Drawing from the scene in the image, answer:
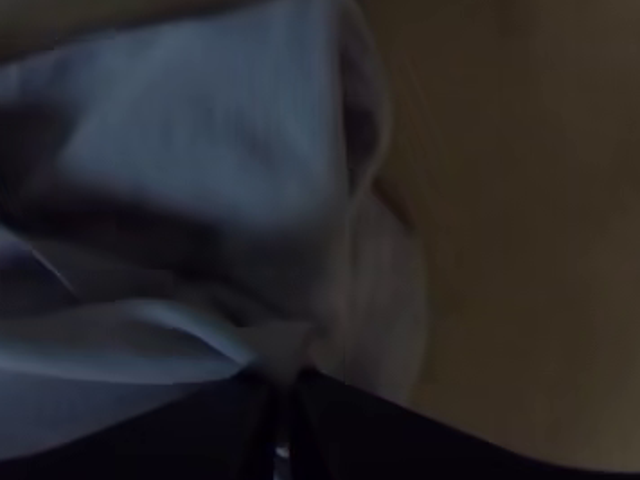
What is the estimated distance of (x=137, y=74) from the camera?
135mm

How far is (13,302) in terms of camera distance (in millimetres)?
142

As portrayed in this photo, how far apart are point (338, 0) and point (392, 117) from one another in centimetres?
3.3

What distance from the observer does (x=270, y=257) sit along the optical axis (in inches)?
5.22

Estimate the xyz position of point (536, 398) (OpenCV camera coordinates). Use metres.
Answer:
(0.062, 0.045, 0.165)

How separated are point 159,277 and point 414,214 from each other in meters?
0.067

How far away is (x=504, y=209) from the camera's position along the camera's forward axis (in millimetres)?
160

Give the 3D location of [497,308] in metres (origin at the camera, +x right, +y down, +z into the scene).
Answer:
(0.048, 0.019, 0.162)

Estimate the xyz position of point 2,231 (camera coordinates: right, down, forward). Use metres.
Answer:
(-0.078, -0.002, 0.139)

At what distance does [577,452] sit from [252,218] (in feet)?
0.392

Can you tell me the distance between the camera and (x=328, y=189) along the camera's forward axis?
0.426 feet

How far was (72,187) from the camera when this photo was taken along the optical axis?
0.140 m

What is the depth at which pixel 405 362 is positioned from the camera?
0.507 ft

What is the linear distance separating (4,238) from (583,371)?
160 mm

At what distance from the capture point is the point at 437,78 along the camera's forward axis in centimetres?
15.7

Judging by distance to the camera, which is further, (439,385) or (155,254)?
(439,385)

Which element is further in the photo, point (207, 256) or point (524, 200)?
point (524, 200)

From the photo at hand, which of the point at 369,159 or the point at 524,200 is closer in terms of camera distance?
the point at 369,159

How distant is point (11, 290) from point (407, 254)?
10.1 centimetres

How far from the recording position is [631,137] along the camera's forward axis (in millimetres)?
158

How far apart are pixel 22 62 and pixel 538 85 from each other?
0.136 meters
